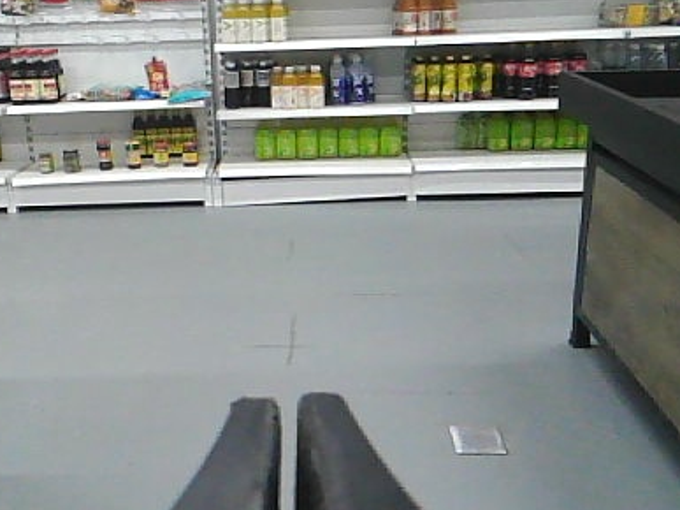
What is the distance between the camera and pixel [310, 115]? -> 392 centimeters
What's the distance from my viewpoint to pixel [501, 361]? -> 241 centimeters
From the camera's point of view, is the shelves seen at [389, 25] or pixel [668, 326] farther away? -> the shelves seen at [389, 25]
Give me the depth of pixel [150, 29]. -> 407 centimeters
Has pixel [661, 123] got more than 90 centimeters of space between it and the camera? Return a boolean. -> true
